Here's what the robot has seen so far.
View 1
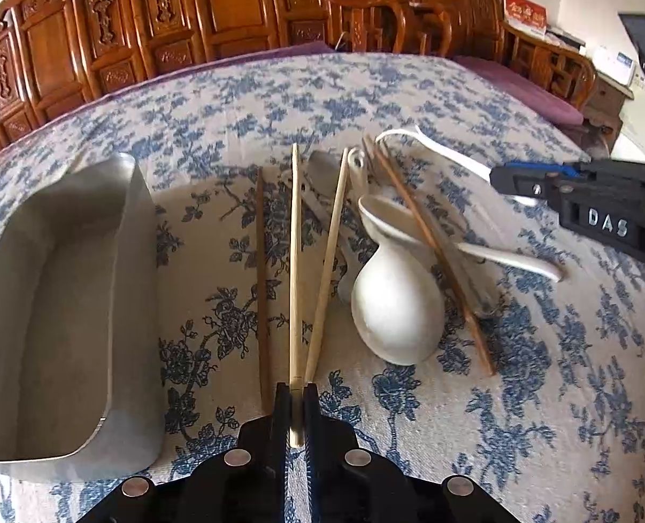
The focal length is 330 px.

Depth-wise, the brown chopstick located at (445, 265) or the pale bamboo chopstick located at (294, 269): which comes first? The pale bamboo chopstick sits closer.
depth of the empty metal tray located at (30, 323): About 6.5 inches.
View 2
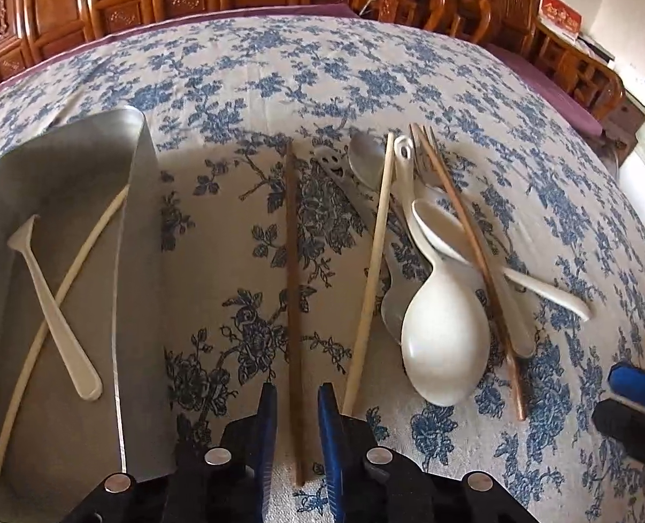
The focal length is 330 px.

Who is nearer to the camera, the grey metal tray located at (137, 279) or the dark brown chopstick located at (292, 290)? The grey metal tray, I think.
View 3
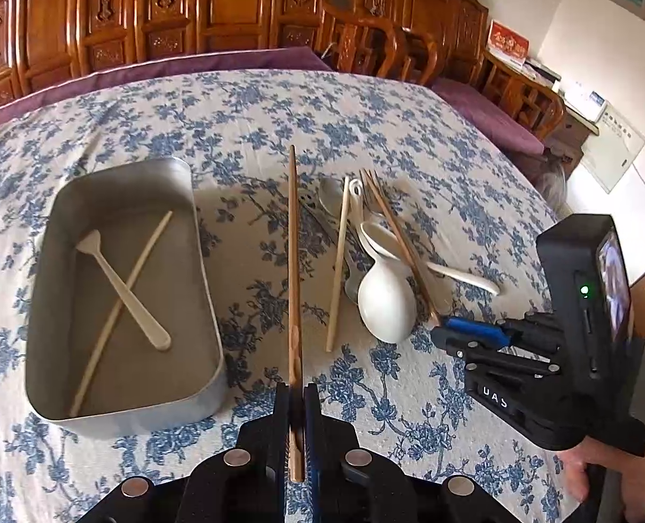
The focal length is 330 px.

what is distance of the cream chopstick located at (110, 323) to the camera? Approximately 7.8 inches.
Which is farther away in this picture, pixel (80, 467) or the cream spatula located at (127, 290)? Looks like the cream spatula located at (127, 290).
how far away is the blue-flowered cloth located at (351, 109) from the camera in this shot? Looks like 19.7 inches.
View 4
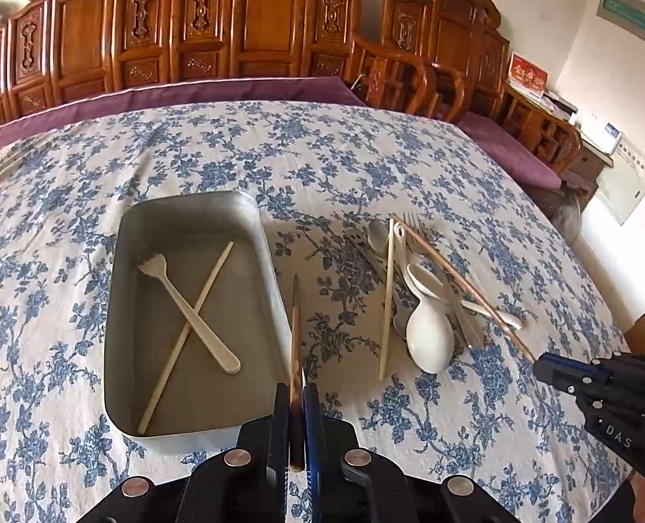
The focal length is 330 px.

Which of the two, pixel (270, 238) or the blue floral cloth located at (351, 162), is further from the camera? The blue floral cloth located at (351, 162) sits farther back.
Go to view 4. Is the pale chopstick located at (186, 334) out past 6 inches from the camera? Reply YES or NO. YES
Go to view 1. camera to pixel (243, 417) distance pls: It's 5.4 inches away.
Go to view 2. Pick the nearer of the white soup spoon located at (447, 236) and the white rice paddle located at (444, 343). It's the white rice paddle.
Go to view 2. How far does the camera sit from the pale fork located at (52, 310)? About 4.9 inches.
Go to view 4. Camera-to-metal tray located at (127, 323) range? 8.6 inches.
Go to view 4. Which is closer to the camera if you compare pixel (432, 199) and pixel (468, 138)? Pretty sure it's pixel (432, 199).
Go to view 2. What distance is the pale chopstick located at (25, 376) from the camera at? I'd say 4.3 inches.
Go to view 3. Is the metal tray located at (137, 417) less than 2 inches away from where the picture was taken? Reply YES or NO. NO
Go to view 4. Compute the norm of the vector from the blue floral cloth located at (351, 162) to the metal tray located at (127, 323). Roughly 14.8 inches.
